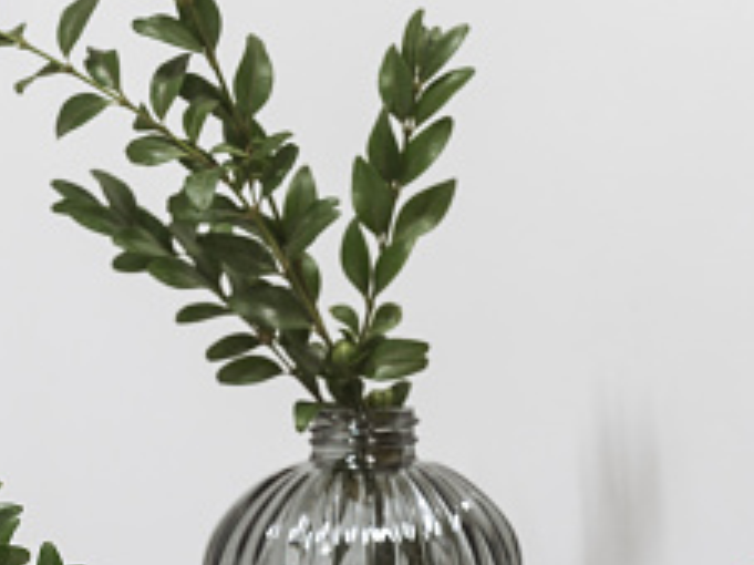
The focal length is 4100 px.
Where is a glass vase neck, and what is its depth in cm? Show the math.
Position in the image: (363, 437)
Opposite edges: (310, 440), (413, 437)
Apparent size = sqrt((413 - 310)^2 + (440 - 437)^2) = 103 px
Real size ≈ 3.0 cm
Distance from the camera = focal length * real size / apparent size = 4100 * 3.0 / 103 = 119.4 cm
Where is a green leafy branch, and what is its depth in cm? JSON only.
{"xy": [237, 164], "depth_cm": 118.9}
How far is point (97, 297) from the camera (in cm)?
136.7
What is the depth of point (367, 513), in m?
1.17
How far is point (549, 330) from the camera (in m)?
1.27
